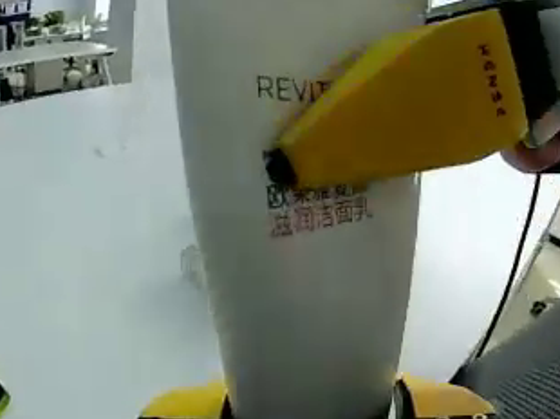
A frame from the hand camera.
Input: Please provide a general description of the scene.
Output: A white tube with printed lettering stands out in the foreground, between yellow gripper jaws at the bottom edge. A yellow tool with a dark tip extends across the tube from the right, in front of a broad white surface. A white table with various items is visible in the background at the upper left.
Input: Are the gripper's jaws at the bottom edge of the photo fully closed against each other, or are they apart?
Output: Apart, with an object between them
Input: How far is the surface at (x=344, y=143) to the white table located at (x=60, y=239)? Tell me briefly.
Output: About 0.412 m apart.
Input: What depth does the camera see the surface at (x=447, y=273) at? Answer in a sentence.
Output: It's 0.389 m away.
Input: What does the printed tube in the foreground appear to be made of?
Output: It appears to be made of plastic.
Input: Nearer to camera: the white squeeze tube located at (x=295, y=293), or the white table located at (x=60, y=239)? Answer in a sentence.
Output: The white squeeze tube is in front.
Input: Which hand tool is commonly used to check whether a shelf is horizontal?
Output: A spirit level
